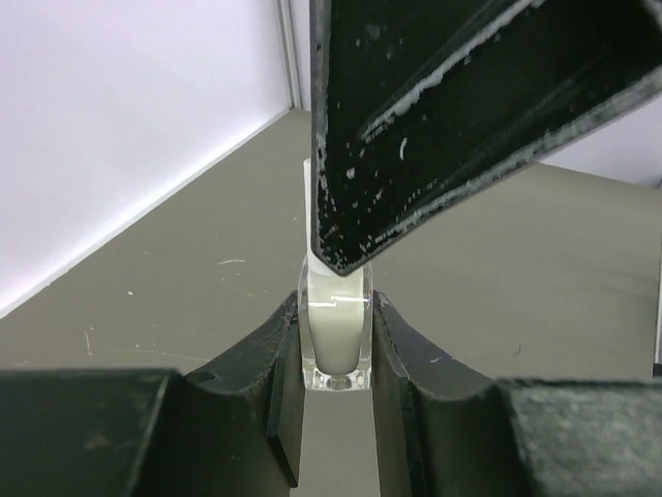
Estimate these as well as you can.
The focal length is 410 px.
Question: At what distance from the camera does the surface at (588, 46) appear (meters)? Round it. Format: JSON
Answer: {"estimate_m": 0.06}

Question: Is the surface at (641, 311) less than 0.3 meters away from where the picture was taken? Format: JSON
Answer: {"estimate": false}

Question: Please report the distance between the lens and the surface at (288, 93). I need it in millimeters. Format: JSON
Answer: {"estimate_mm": 916}

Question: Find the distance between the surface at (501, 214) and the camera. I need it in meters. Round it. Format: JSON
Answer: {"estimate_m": 0.60}

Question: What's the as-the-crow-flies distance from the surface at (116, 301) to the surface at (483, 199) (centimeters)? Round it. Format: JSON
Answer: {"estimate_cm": 55}

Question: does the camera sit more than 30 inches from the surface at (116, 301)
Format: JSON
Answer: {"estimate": false}

